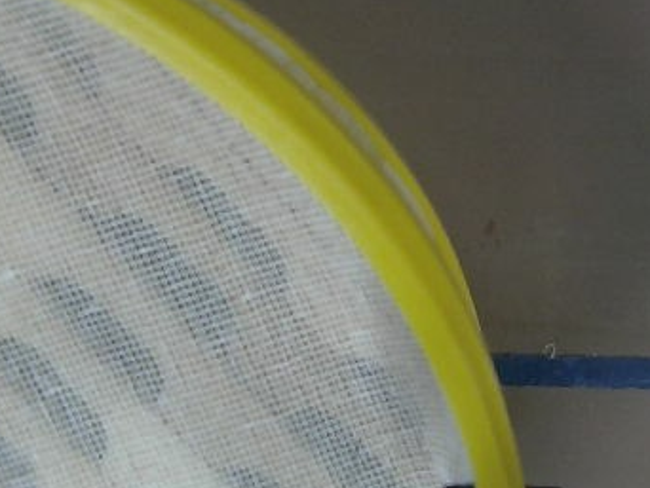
From this vantage point, how far off is the point at column 84, row 447, in inches? Use a full sentence.
Answer: The distance between the lens and the point at column 84, row 447 is 7.1 inches.
From where this photo was taken, how far away is the point at column 536, row 59, in inches? Use a full sentence.
Answer: From the look of it, the point at column 536, row 59 is 9.2 inches from the camera.
What's the range from the camera to the point at column 166, row 262, in inches? Use a full sentence.
Answer: The point at column 166, row 262 is at a depth of 6.5 inches.
Is the point at column 14, row 245 less than 16 inches out from the lens? Reply YES or NO.
Answer: YES
Depth of the point at column 630, row 367 from the viewer, in inches? Use a full sentence.
Answer: The distance from the camera to the point at column 630, row 367 is 9.9 inches.
Tell me the distance from the viewpoint to the point at column 166, row 299. Measure in inches. Use a full sentence.
Answer: The camera is separated from the point at column 166, row 299 by 6.6 inches.
